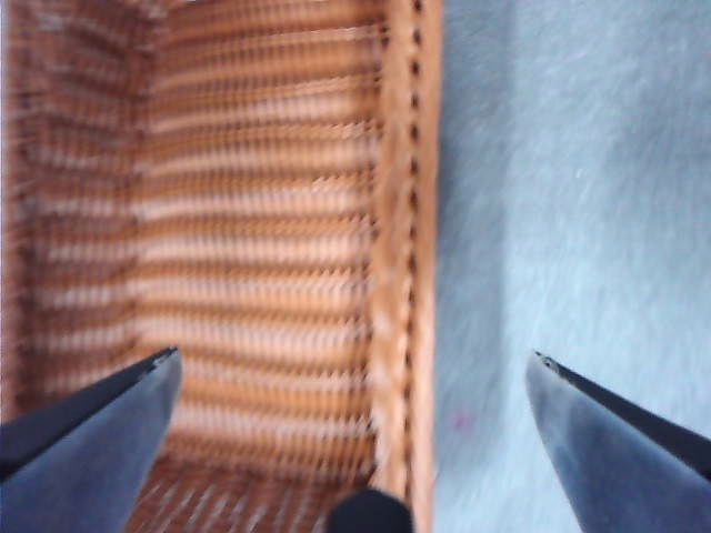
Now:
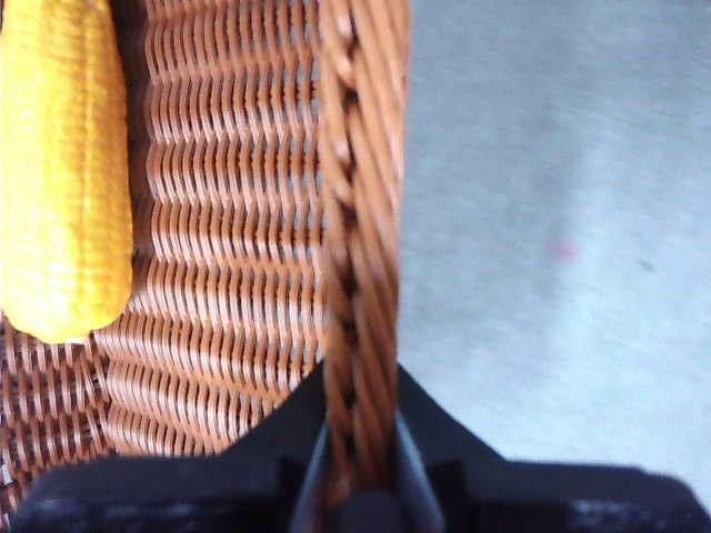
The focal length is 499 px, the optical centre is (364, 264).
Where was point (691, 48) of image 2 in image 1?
[557, 199]
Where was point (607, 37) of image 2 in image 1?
[471, 194]
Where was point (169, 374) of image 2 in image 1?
out of view
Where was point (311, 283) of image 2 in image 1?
hidden
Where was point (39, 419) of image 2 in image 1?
out of view
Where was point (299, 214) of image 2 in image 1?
hidden
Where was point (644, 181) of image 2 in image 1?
[529, 335]
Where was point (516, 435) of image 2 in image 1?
out of view
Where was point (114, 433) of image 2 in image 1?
out of view
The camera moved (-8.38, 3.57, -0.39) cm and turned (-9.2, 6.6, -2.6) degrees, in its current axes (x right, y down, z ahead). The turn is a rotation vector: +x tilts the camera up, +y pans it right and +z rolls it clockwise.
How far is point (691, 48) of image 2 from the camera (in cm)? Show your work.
In image 1: (557, 199)
Lens distortion: small
Corrected for the turn = (557, 199) rotated by (9.2, -6.6, 2.6) degrees = (503, 127)
Shift in x = 503 - 691 = -188 px
Pixels from centre = 503 - 364 = 139 px
Depth = (focal length * move right - pixels from centre * move ahead) / shift = (499 * (-8.38) - 139 * (-0.39)) / (-188) = (-4181.62 - (-54.21)) / (-188) = -4127.41 / (-188) = 22.0 cm
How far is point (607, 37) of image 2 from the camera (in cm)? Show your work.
In image 1: (471, 194)
Lens distortion: small
Corrected for the turn = (471, 194) rotated by (9.2, -6.6, 2.6) degrees = (420, 116)
Shift in x = 420 - 607 = -187 px
Pixels from centre = 420 - 364 = 56 px
Depth = (focal length * move right - pixels from centre * move ahead) / shift = (499 * (-8.38) - 56 * (-0.39)) / (-187) = (-4181.62 - (-21.84)) / (-187) = -4159.78 / (-187) = 22.2 cm
